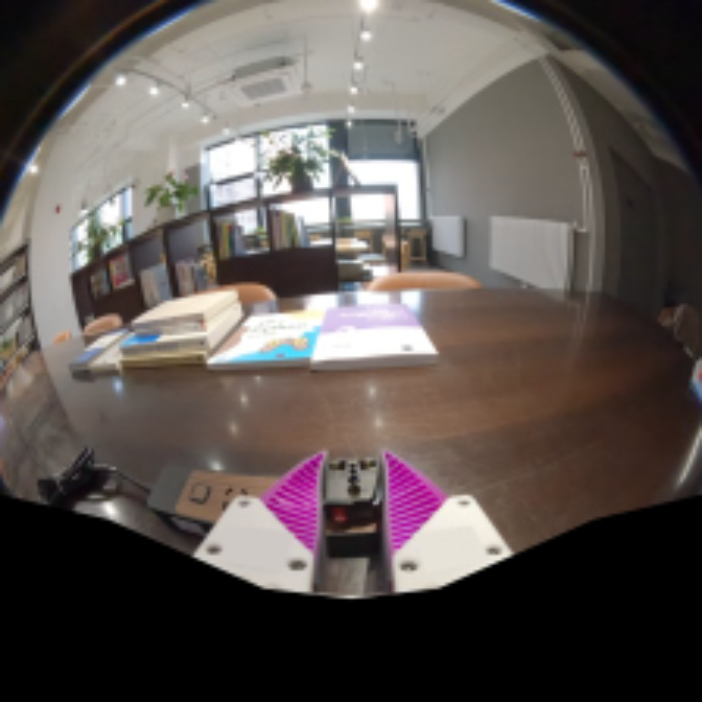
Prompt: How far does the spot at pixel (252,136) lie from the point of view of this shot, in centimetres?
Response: About 459.8 centimetres

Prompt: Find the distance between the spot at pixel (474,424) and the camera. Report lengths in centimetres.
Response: About 28.4 centimetres

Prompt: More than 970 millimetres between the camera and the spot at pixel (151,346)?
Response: No

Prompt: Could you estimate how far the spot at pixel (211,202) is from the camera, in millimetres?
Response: About 5233 millimetres

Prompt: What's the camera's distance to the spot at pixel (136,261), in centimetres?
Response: About 159.3 centimetres

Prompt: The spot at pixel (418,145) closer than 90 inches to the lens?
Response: No

